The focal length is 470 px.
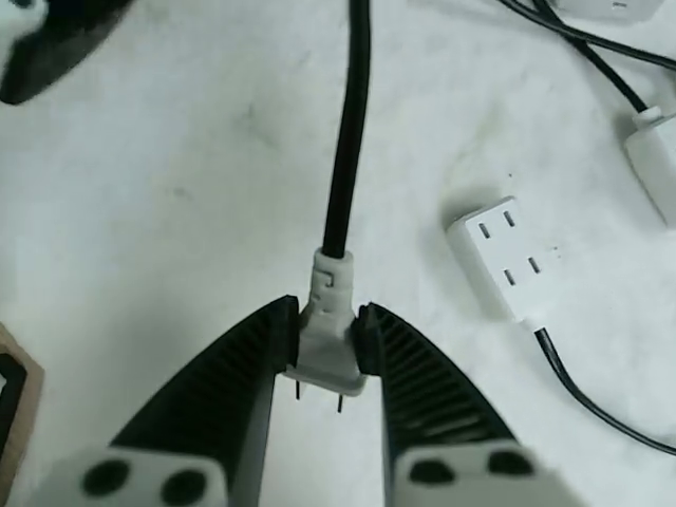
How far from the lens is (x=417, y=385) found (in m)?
0.10

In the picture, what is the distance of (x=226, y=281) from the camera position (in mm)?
201

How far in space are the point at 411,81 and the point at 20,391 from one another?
0.691 ft

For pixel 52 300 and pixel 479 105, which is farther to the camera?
pixel 479 105

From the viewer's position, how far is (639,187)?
217 mm

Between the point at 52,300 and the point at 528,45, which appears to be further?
the point at 528,45

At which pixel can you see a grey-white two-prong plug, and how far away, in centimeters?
[325,342], 12.8 centimeters

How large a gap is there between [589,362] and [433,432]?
14.4 centimetres

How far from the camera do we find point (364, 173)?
0.21 metres

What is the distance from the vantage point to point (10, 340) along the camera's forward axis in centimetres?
19.2

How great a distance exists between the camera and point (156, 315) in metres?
0.20

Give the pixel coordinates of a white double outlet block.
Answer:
(502, 259)

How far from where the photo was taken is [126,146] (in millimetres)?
211

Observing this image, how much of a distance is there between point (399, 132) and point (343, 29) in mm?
58

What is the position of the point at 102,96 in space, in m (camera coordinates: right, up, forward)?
(-0.111, 0.071, 0.214)

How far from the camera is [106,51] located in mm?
219

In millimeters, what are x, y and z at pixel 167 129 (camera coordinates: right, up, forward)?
(-81, 56, 213)

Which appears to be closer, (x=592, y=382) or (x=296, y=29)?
(x=592, y=382)

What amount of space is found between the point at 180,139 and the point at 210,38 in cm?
5.1
